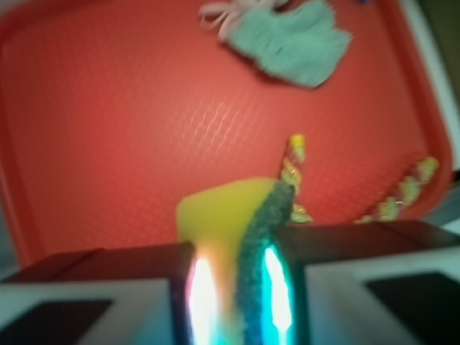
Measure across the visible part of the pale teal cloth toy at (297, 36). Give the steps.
True size ≈ 8.6 cm
Edge pixels: (256, 8), (336, 64)
Apparent size = √((336 - 256)² + (64 - 8)²) = 98 px
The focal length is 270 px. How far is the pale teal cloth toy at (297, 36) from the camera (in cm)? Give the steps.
Distance from the camera = focal length · true size / apparent size = 270 · 8.6 / 98 = 23.7 cm
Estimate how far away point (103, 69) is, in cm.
23.8
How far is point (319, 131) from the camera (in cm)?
25.4
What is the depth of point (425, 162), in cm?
25.1
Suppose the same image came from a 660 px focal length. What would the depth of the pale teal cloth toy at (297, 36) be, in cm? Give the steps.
Distance from the camera = focal length · true size / apparent size = 660 · 8.6 / 98 = 57.9 cm
